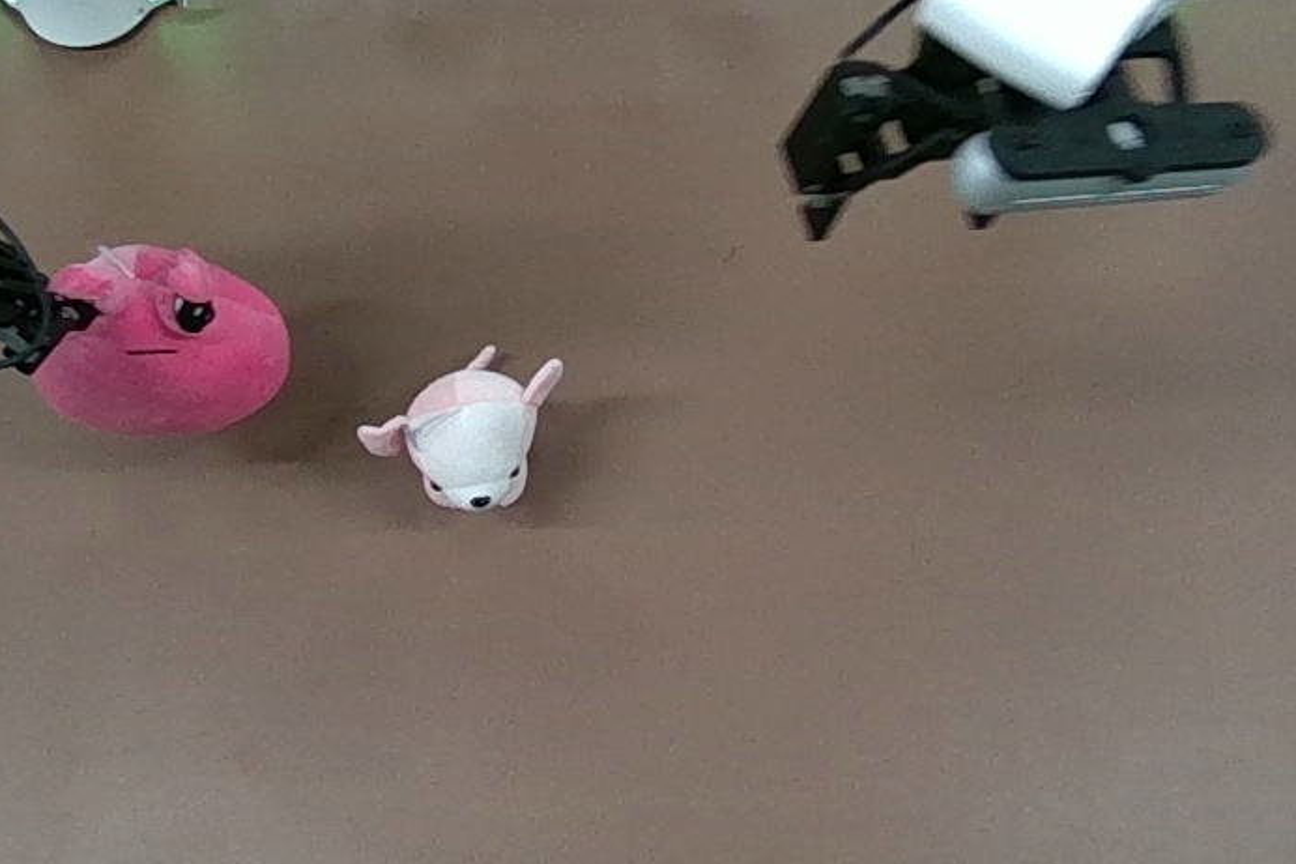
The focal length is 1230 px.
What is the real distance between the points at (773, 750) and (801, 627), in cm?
10.7
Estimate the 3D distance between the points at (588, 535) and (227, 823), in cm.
38.6
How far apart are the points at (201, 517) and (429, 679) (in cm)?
25.9
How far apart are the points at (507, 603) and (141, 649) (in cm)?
32.0
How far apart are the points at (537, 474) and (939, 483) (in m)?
0.362
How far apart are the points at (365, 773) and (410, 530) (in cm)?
21.2
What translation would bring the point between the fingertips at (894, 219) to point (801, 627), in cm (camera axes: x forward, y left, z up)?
44.1, -3.2, -28.2
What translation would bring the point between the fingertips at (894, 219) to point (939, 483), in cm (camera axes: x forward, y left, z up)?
48.2, -16.3, -16.0
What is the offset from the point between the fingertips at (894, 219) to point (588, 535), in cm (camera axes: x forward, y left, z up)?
47.9, 15.2, -20.6
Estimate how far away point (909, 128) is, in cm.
53.3
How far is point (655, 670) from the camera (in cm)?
105.9
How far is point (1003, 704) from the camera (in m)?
1.039
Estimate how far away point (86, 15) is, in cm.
126.7
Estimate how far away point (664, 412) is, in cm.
113.9
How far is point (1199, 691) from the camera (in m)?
1.041
